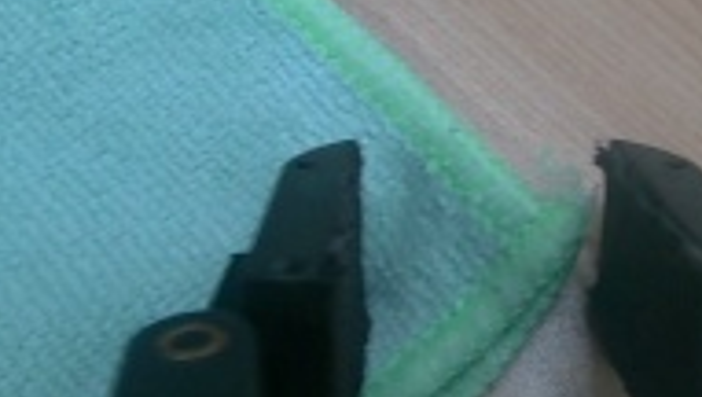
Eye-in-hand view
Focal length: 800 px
the spot at pixel (406, 93) depth from viewpoint:
10.9 cm.
depth to the spot at pixel (299, 299):
7.1 cm.
farther item, the spot at pixel (365, 373) vs the spot at pixel (108, 45):
The spot at pixel (108, 45).
the spot at pixel (284, 292) camera range:
7.1 cm.
